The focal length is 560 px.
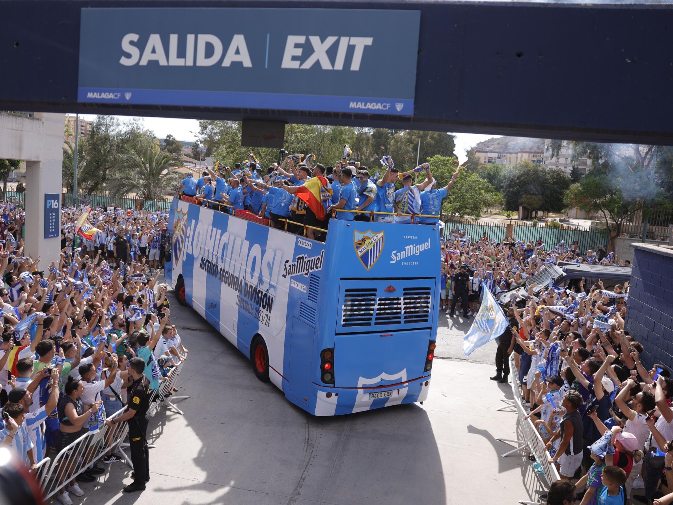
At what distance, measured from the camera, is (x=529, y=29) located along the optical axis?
502 centimetres

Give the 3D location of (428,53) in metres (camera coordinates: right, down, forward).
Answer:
(0.86, -1.86, 5.21)

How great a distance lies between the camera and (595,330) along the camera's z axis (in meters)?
9.24

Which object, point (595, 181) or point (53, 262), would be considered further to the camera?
point (595, 181)

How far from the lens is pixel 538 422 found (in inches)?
310

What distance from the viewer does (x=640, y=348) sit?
28.0 feet

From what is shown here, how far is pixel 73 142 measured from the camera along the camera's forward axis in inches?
2045

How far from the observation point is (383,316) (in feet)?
30.0

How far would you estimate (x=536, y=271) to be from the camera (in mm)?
20576

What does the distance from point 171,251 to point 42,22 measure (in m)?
12.5

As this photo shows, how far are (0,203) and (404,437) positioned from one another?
1120 inches

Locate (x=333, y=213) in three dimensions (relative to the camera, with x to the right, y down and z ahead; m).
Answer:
(-0.04, -0.61, 8.79)

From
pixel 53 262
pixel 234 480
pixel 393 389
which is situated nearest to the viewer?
pixel 234 480

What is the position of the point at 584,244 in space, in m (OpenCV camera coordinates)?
(15.40, -0.53, 34.75)

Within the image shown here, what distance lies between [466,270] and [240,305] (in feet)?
30.8

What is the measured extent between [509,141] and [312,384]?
5981 cm

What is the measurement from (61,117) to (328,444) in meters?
12.9

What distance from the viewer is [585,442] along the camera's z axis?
761 centimetres

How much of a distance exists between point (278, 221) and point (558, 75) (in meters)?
6.73

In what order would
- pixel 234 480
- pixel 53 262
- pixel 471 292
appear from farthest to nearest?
pixel 471 292, pixel 53 262, pixel 234 480

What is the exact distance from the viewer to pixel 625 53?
486cm

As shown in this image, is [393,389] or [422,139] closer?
[393,389]

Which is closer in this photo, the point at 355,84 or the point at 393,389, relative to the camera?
the point at 355,84
